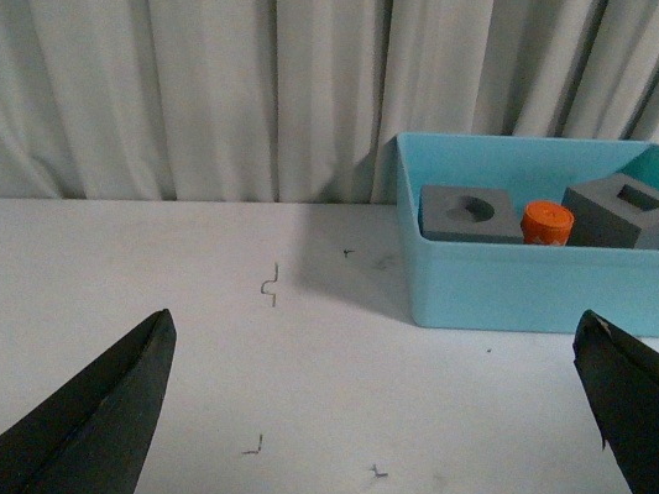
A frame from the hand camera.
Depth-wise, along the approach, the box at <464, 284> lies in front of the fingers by 263 millimetres.
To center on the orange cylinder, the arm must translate right.
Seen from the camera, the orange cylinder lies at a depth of 476 millimetres.
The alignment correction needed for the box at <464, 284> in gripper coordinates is 117 millimetres right and 200 millimetres down.
